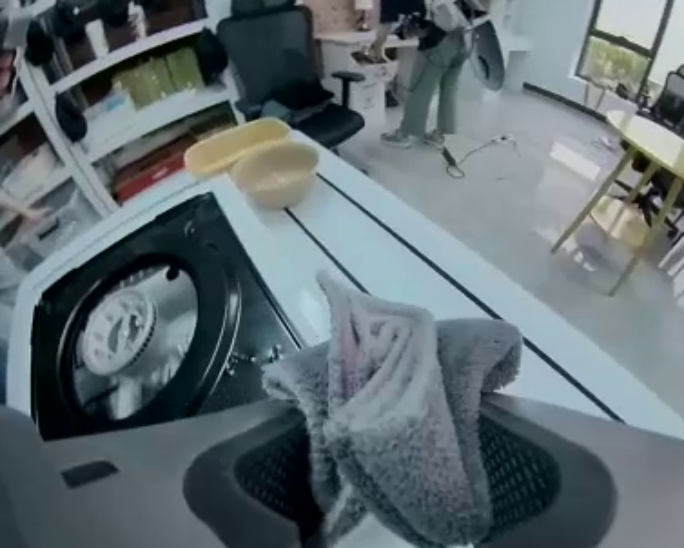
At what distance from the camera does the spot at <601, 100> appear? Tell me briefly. It's about 2.186 metres away.
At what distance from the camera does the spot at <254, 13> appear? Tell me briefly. It's about 1.108 metres away.
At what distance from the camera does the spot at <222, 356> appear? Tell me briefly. It's about 0.157 metres away.
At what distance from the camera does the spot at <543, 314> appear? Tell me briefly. It's about 0.222 metres away.
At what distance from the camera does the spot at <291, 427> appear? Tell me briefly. It's about 0.077 metres away.
